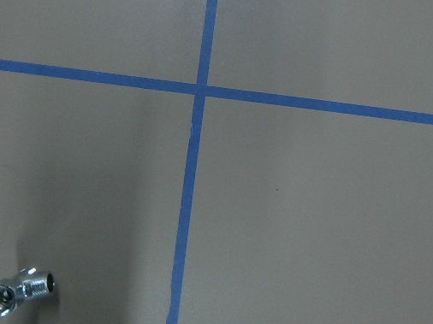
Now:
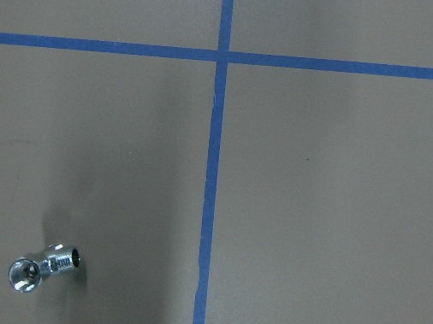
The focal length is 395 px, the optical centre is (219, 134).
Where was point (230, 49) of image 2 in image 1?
[208, 83]
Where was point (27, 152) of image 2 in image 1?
[4, 176]
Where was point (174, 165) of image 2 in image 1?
[151, 192]
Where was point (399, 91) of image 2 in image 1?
[361, 128]
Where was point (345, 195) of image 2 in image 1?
[310, 224]
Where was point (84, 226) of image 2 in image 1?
[59, 250]
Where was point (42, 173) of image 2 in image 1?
[18, 197]
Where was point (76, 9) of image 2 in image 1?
[60, 38]
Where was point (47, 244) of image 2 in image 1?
[20, 268]
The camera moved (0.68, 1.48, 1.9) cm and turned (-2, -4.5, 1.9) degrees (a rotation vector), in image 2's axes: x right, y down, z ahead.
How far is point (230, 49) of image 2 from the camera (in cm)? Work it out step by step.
Match in image 1: (208, 83)
Lens distortion: small
Without the rotation = (208, 83) rotated by (2, 4.5, -1.9) degrees = (237, 69)
Disparity in y = 69 - 49 = 20 px
Pixels from centre = 69 - 134 = -65 px
Depth = (focal length × move down - pixels from centre × move ahead) / disparity = (395 × 1.48 - (-65) × 1.9) / 20 = (584.6 - (-123.5)) / 20 = 708.1 / 20 = 35.4 cm
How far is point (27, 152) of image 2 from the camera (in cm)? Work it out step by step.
Match in image 1: (4, 176)
Lens distortion: small
Without the rotation = (4, 176) rotated by (2, 4.5, -1.9) degrees = (44, 167)
Disparity in x = 44 - 27 = 17 px
Pixels from centre = 44 - 219 = -175 px
Depth = (focal length × move right - pixels from centre × move ahead) / disparity = (395 × 0.68 - (-175) × 1.9) / 17 = (268.6 - (-332.5)) / 17 = 601.1 / 17 = 35.4 cm
